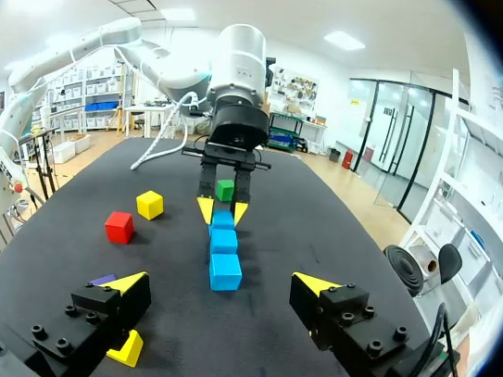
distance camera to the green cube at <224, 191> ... 36 cm
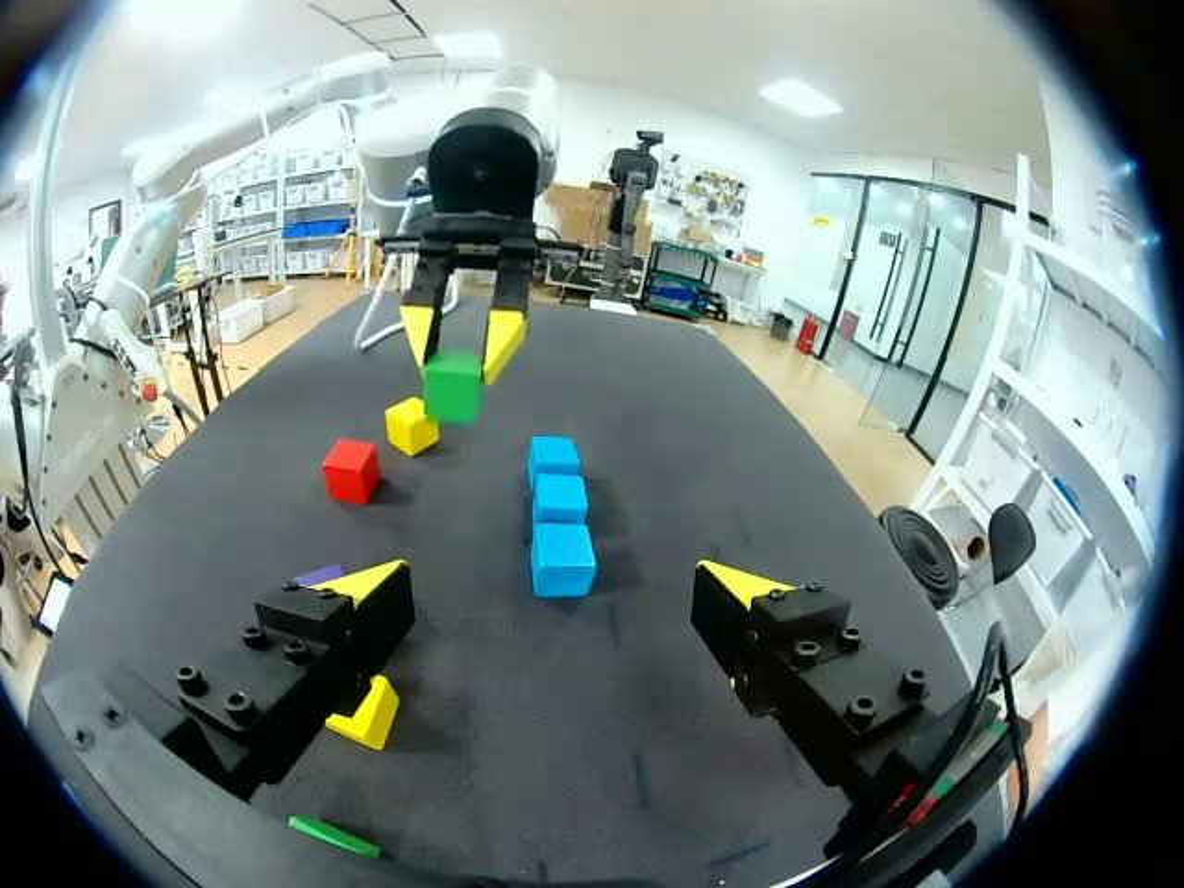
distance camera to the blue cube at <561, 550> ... 20 cm
